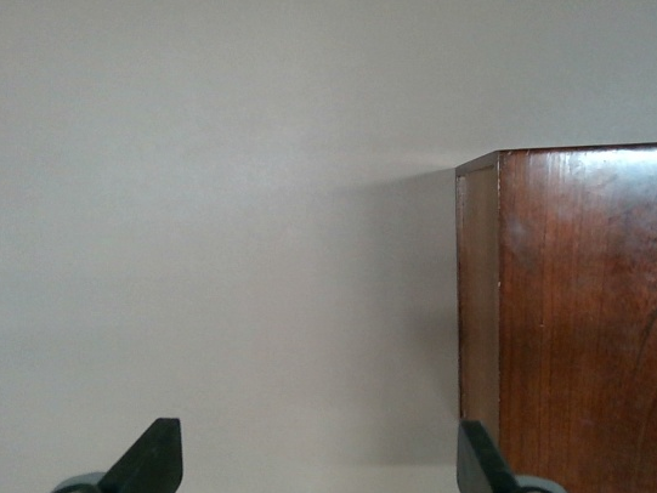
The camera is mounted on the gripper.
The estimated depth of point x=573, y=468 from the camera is 405 mm.
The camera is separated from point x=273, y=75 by 609 mm.
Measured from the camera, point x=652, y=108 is 567 mm away.
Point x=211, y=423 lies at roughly 658 mm from the camera.
